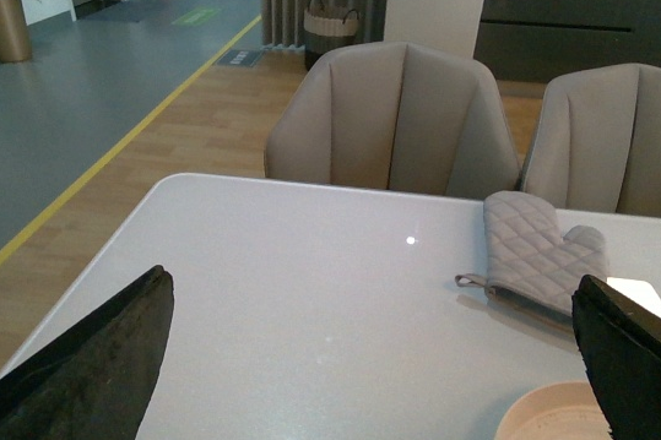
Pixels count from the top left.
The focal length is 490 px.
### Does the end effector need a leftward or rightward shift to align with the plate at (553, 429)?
Right

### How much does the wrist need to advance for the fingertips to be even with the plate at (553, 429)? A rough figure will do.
About 186 millimeters

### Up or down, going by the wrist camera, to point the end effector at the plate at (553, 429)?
Down

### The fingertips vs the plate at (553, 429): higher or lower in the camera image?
Higher

